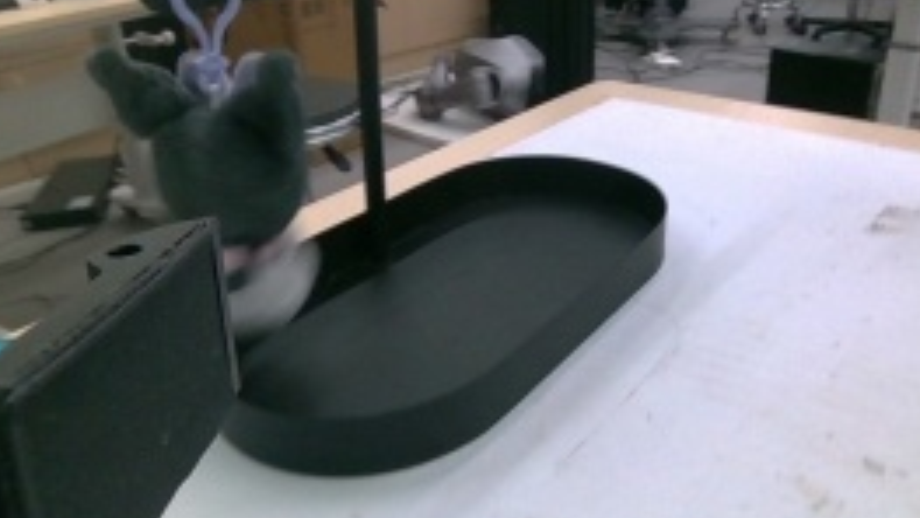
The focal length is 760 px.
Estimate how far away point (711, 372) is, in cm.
35.2
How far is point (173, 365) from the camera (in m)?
0.077
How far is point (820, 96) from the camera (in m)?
2.126
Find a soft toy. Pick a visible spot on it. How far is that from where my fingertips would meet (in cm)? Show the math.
Where the fingertips would meet: pixel (583, 260), depth ≈ 11.4 cm
Soft toy: pixel (225, 134), depth ≈ 30.1 cm
Forward = object depth - fingertip depth = 30.1 - 11.4 = 18.7 cm
Right of the fingertips ≈ -12.6 cm
Down from the fingertips ≈ -3.7 cm
Total distance = √(forward² + right² + down²) = √(18.7² + (-12.6)² + (-3.7)²) = 22.9 cm
